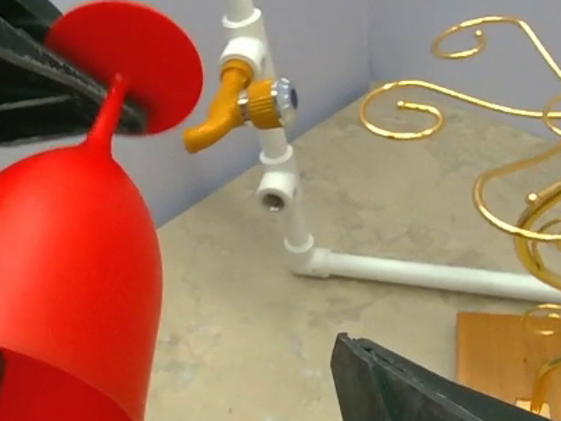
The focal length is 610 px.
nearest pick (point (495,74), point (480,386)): point (480,386)
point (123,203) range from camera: 19.0cm
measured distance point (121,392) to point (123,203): 6.3cm
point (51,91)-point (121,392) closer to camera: point (121,392)
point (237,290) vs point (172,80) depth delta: 46.1cm
